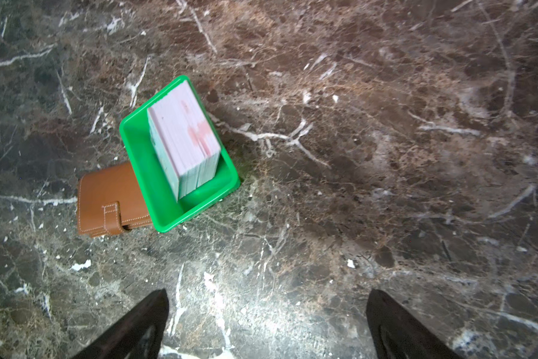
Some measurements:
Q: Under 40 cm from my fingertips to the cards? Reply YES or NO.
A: YES.
